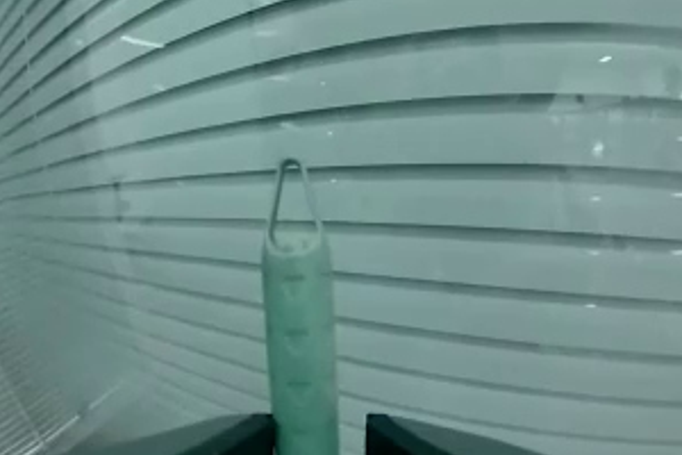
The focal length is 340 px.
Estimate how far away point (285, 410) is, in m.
0.097
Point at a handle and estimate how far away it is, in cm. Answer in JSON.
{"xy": [301, 340], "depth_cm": 9.4}
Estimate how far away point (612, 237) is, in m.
0.093
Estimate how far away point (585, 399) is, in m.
0.112
